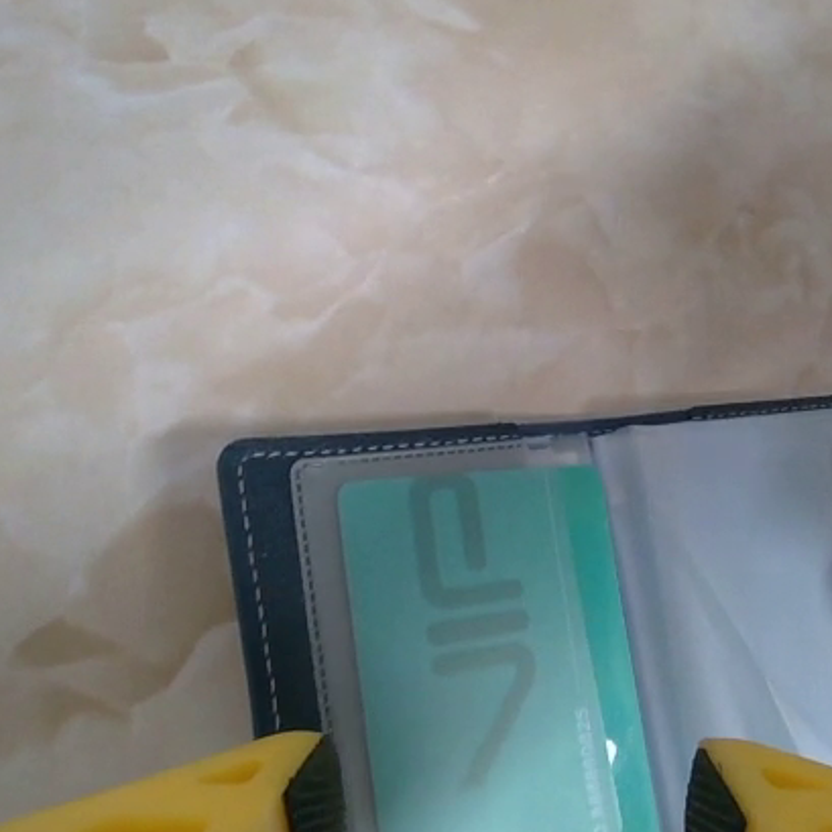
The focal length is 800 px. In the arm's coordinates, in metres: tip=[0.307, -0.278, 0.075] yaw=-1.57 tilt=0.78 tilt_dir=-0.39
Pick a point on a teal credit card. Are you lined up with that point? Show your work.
Teal credit card: pixel (517, 830)
Where the gripper would land if it went straight down: (414, 746)
Gap right in the image ≈ 0.020 m
Gap up in the image ≈ -0.015 m
Image right, in the arm's axes = (cos(yaw), sin(yaw)) = (cos(-1.57), sin(-1.57)) = (0.001, -1.000)
Image up, in the arm's axes = (-sin(yaw), cos(yaw)) = (1.000, 0.001)
Move = gap right × image right + gap up × image up = 0.020 × (0.001, -1.000) + (-0.015) × (1.000, 0.001) = (-0.015, -0.020) m
Goal = tip + move = (0.307, -0.278) + (-0.015, -0.020) = (0.292, -0.298) m
Distance to move = √((-0.015)² + (-0.020)²) = 0.025 m
Lined up (within 0.02 m)? 0.025 ≥ 0.02, so no
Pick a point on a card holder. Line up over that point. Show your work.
Card holder: pixel (757, 517)
Where the gripper would land if it went straight down: (414, 746)
Gap right in the image ≈ 0.074 m
Gap up in the image ≈ 0.046 m
Image right, in the arm's axes = (cos(yaw), sin(yaw)) = (cos(-1.57), sin(-1.57)) = (0.001, -1.000)
Image up, in the arm's axes = (-sin(yaw), cos(yaw)) = (1.000, 0.001)
Move = gap right × image right + gap up × image up = 0.074 × (0.001, -1.000) + 0.046 × (1.000, 0.001) = (0.046, -0.074) m
Goal = tip + move = (0.307, -0.278) + (0.046, -0.074) = (0.353, -0.352) m
Distance to move = √(0.046² + (-0.074)²) = 0.087 m
Lined up already (within 0.02 m)? 0.087 ≥ 0.02, so no
